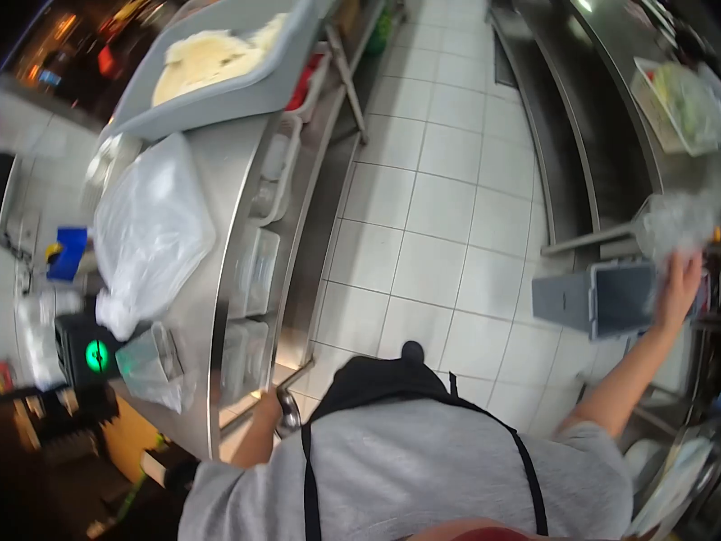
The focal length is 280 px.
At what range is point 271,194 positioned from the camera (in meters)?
0.732

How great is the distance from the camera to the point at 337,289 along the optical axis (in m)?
1.305

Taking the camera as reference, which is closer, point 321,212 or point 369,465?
point 369,465

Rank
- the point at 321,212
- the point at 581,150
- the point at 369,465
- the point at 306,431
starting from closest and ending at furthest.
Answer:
the point at 369,465
the point at 306,431
the point at 581,150
the point at 321,212

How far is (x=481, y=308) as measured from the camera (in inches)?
46.64

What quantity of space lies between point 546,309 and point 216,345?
4.426ft

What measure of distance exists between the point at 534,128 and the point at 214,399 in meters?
1.628

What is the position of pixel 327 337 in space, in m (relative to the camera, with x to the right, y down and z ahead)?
(-0.163, 0.323, 1.303)

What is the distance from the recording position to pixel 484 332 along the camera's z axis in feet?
3.852

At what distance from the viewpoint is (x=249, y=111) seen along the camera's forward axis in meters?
0.430

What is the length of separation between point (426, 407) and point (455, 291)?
1.020 meters

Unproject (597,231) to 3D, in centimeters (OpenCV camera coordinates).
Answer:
(78.4, -13.6, 66.2)

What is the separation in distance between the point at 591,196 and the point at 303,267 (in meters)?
1.164

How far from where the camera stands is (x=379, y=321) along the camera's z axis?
1.263 meters

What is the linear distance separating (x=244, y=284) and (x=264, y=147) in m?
0.345

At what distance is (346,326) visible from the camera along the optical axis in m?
1.288

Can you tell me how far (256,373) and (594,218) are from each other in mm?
1235

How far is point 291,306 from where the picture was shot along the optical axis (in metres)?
1.169

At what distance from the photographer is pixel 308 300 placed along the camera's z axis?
3.831 feet

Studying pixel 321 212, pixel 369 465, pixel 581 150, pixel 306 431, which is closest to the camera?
pixel 369 465

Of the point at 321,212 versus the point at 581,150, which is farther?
the point at 321,212

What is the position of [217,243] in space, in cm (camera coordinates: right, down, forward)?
(-25.8, -4.9, 45.3)
